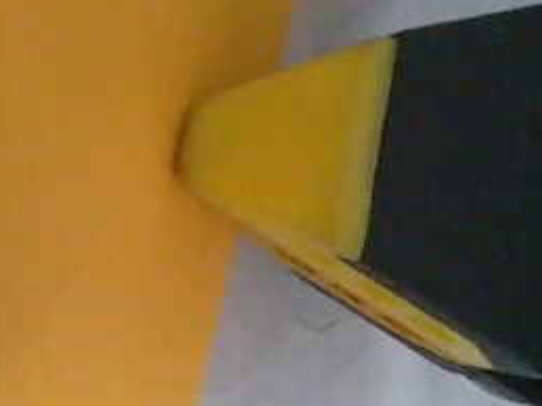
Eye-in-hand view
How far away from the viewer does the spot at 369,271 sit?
around 128 millimeters
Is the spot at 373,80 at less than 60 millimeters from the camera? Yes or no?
no
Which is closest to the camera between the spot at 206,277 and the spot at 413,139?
the spot at 413,139
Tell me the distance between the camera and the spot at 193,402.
around 167 millimeters
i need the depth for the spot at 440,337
around 142 millimeters
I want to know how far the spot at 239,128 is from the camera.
around 142 millimeters
